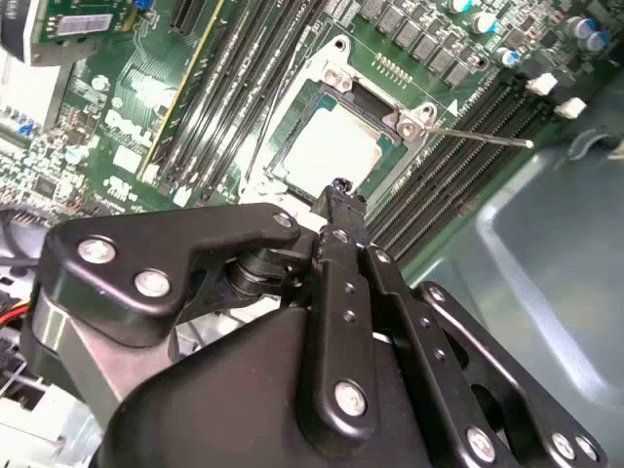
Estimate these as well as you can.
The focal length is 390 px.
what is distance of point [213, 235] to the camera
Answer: 9 centimetres.
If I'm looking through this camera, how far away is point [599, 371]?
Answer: 13 centimetres.
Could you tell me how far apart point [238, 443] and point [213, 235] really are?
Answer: 5 centimetres.
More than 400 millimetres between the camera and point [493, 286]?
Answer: No.
